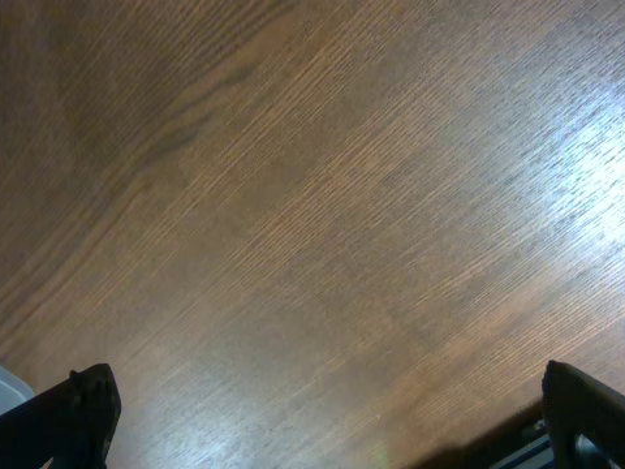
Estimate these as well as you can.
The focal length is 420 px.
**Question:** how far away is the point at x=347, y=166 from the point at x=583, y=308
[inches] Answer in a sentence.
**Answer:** The vector from the point at x=583, y=308 to the point at x=347, y=166 has a length of 7.5 inches.

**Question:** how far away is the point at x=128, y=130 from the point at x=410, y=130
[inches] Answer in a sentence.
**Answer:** The vector from the point at x=410, y=130 to the point at x=128, y=130 has a length of 6.7 inches.

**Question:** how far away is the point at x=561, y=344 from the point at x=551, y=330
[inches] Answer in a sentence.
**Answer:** The vector from the point at x=551, y=330 to the point at x=561, y=344 has a length of 0.6 inches.

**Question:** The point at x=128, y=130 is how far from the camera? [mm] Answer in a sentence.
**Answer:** The point at x=128, y=130 lies at roughly 258 millimeters from the camera.

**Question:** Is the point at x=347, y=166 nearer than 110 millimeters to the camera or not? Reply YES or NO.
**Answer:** NO.

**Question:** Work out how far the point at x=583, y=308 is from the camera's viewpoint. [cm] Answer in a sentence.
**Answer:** The point at x=583, y=308 sits 28.4 centimeters from the camera.

